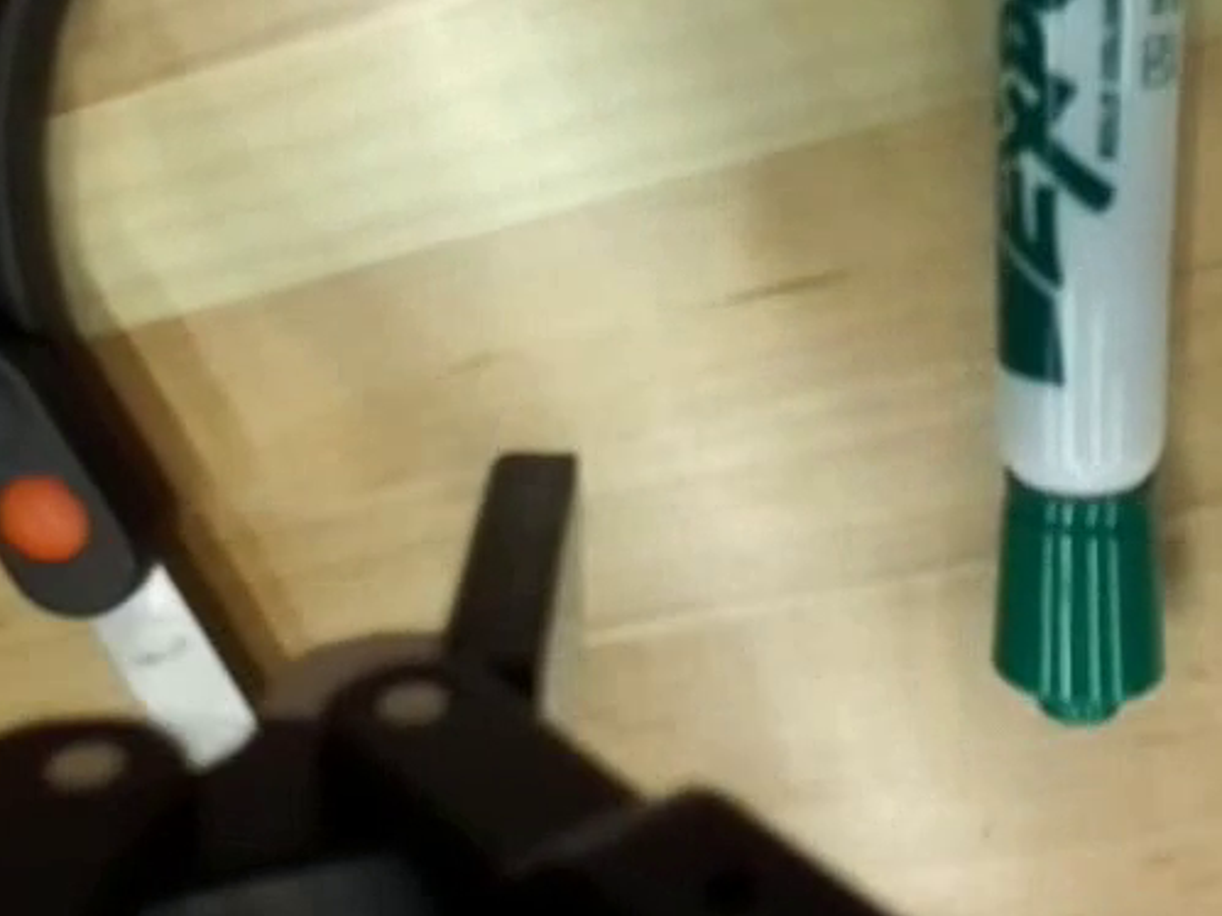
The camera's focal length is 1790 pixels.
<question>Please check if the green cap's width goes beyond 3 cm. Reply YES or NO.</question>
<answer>NO</answer>
